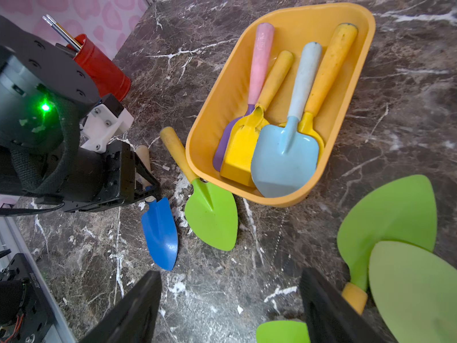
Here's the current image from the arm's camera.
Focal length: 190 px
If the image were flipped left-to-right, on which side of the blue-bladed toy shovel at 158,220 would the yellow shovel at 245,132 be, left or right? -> left
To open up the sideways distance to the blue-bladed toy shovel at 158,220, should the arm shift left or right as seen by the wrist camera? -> right
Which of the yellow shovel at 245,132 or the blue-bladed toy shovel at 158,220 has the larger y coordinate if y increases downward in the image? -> the blue-bladed toy shovel
